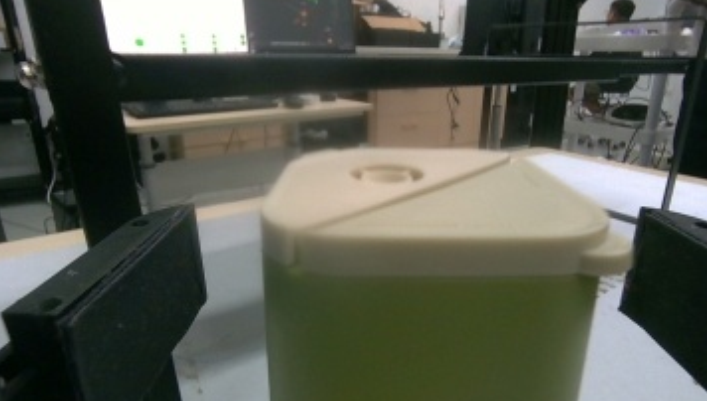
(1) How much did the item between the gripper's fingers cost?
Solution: Can't tell from the photo.
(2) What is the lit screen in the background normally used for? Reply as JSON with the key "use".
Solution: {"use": "displaying information from a computer"}
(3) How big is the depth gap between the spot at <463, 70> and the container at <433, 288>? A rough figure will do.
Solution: Estimated 131 millimetres.
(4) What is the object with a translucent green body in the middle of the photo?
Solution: It is a plastic container with a lid on top.
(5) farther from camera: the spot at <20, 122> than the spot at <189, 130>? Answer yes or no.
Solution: Yes.
